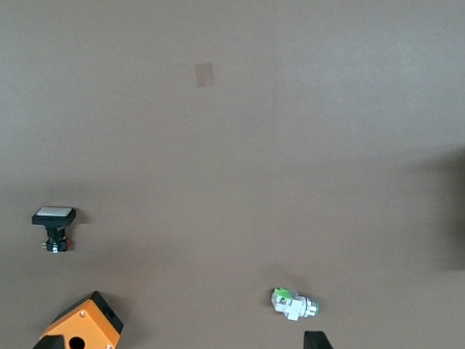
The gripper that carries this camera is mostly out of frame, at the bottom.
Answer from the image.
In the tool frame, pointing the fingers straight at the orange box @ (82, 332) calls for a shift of 6.3 inches to the left and 6.2 inches down.
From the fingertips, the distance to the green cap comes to 16.7 inches.
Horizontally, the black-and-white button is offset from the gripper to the left.
